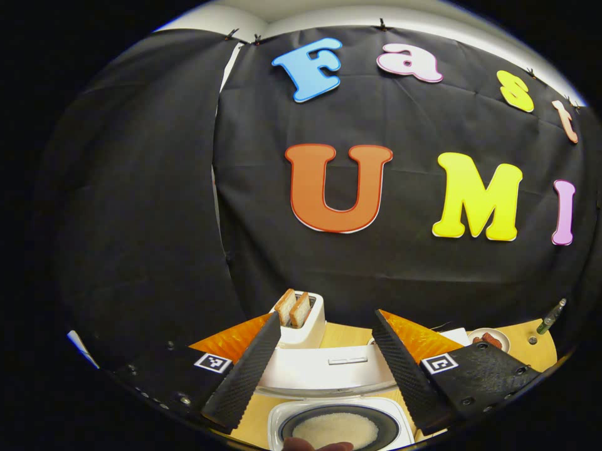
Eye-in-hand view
From the lens, point (249,195) is about 67 cm away.
Measured from the camera, the farther of the toaster at (299,321) and point (348,147) is point (348,147).
The camera is separated from point (221,265) by 69 cm.
Of point (347,278) and point (411,241), the one with the larger depth is point (347,278).
